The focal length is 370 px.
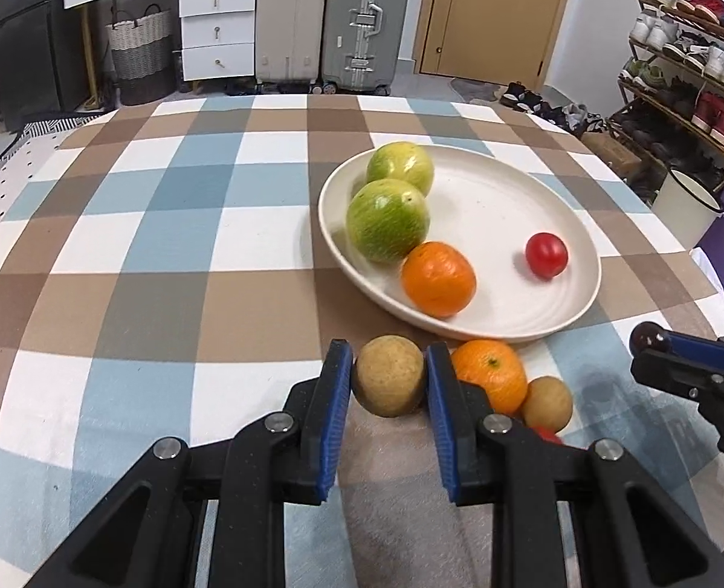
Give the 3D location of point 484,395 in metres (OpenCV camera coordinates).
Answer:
(0.033, 0.029, 0.097)

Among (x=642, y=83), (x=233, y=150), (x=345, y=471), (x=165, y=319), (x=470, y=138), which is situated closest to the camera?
(x=345, y=471)

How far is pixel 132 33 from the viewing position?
1.068m

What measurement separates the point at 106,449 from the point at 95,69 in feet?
6.669

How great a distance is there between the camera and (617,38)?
4.102 feet

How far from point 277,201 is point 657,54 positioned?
62.63 inches

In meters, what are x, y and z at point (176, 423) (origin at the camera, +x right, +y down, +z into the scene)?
(-0.088, 0.063, 0.153)

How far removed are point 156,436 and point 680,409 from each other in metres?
0.306

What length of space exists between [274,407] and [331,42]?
159.7 centimetres

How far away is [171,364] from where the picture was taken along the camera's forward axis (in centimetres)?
17.2

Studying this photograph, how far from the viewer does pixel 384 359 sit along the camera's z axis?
0.371ft

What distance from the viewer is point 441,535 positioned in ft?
0.434

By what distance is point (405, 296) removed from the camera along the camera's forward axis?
214mm

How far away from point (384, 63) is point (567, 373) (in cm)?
159.5

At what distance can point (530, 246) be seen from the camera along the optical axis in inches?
9.04

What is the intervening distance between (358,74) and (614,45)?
55.17 inches

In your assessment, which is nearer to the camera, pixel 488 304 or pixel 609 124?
pixel 488 304

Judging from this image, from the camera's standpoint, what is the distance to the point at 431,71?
73.81 inches

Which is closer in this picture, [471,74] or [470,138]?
[470,138]

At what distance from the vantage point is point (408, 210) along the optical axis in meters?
0.192

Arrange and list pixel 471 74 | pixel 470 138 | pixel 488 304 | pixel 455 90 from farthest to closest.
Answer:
pixel 471 74 > pixel 455 90 > pixel 470 138 > pixel 488 304

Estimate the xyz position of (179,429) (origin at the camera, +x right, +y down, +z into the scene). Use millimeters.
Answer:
(-85, 65, 151)

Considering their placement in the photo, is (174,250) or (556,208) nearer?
(174,250)
